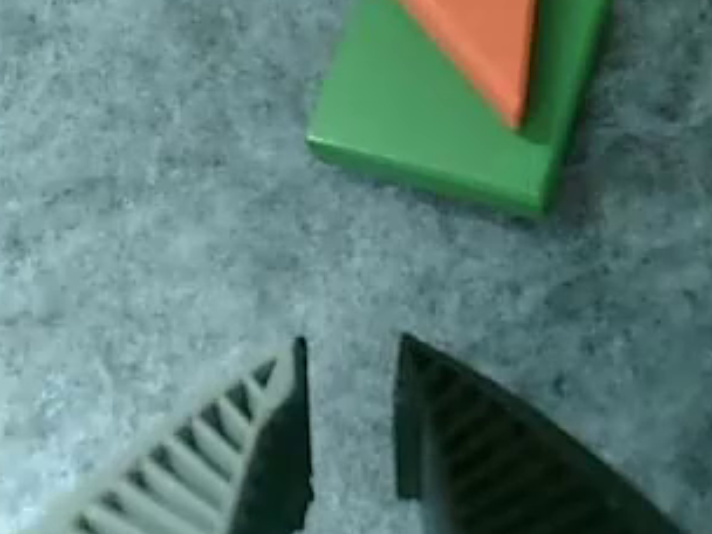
Please report the distance between the lens and pixel x=481, y=146. [cm] Round it. Answer in a sentence.
In this image, the depth of pixel x=481, y=146 is roughly 14 cm.
camera to pixel x=83, y=382 distance pls
[cm] Round it. Answer in a sentence.
Pixel x=83, y=382 is at a depth of 15 cm.
Tell me how far into the scene pixel x=607, y=174 sits, measured from the camera. [cm] Round it. Answer in a sentence.
The scene depth at pixel x=607, y=174 is 14 cm.
